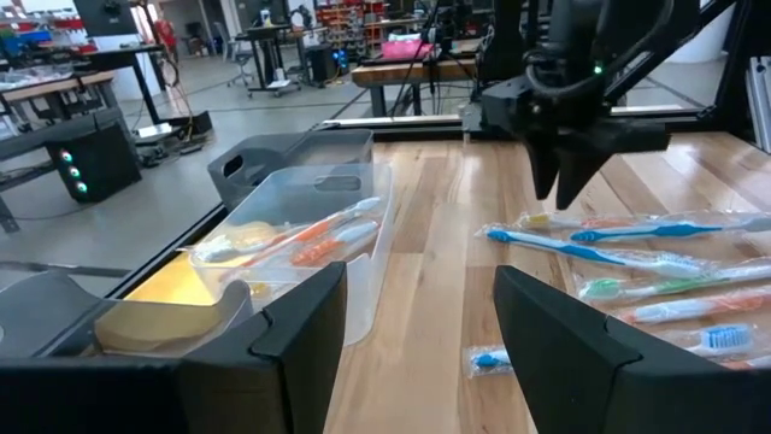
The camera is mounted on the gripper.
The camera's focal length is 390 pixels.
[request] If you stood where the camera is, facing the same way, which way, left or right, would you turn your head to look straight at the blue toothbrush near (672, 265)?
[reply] Right
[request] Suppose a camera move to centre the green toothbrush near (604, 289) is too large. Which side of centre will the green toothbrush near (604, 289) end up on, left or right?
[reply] Left
